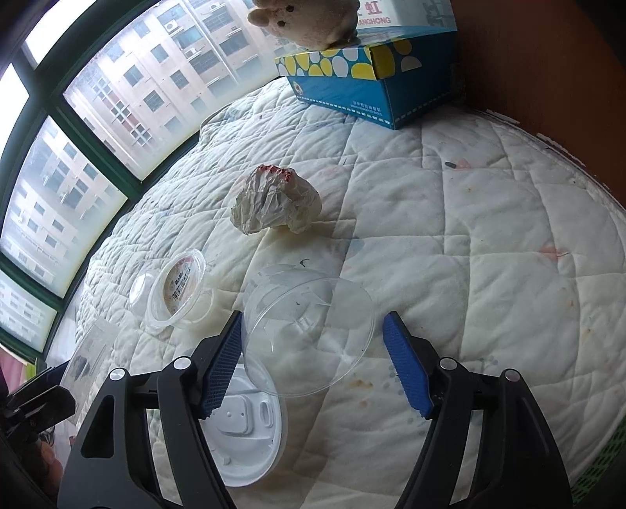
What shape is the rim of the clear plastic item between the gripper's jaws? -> The rim is round.
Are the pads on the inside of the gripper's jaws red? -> No, they're blue.
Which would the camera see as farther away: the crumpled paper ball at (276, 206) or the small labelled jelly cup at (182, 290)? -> the small labelled jelly cup
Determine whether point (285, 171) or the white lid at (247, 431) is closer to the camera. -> the white lid at (247, 431)
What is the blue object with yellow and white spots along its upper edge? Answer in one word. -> Box
